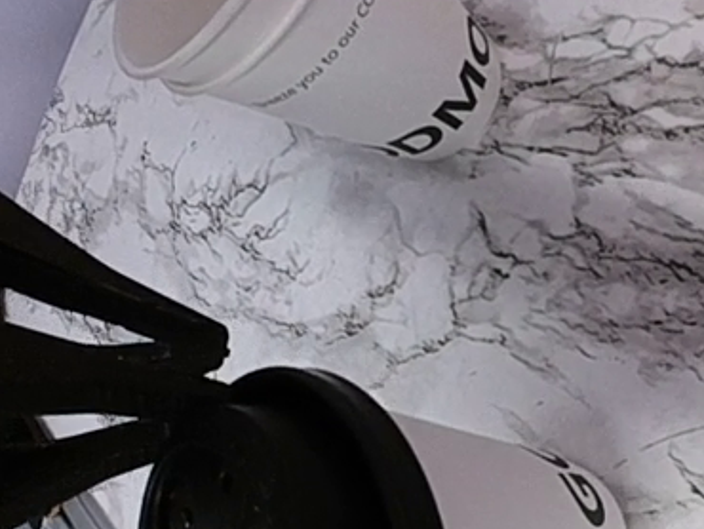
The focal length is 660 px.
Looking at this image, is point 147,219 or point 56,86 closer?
point 147,219

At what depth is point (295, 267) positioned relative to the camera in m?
0.303

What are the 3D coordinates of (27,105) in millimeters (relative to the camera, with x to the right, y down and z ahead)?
(-335, -160, 607)

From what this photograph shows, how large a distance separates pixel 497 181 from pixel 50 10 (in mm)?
549

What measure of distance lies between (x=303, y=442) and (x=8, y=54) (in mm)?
624

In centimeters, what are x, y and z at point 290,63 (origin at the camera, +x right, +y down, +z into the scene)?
(-1.8, -5.5, 17.6)

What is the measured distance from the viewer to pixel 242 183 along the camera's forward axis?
0.344 m

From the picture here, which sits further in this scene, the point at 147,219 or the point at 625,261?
the point at 147,219

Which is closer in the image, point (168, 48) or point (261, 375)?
point (261, 375)

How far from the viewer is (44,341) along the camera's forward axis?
0.388ft

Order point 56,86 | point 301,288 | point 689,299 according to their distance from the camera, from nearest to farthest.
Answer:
point 689,299
point 301,288
point 56,86

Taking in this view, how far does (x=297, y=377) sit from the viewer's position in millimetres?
125

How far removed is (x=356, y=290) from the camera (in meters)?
0.274

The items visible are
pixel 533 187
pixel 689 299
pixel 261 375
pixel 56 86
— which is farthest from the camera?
pixel 56 86

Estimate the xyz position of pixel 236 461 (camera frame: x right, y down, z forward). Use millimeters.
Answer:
(-22, 37, 118)

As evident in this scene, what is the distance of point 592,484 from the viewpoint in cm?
17.7

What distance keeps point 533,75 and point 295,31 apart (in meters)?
0.111

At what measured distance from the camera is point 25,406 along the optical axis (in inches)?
4.40

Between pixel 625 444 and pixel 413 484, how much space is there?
0.111 m

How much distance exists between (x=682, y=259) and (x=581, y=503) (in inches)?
3.29

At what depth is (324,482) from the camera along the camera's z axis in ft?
0.353

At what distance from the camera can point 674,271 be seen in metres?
0.188

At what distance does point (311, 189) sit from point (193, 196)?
9.9 cm
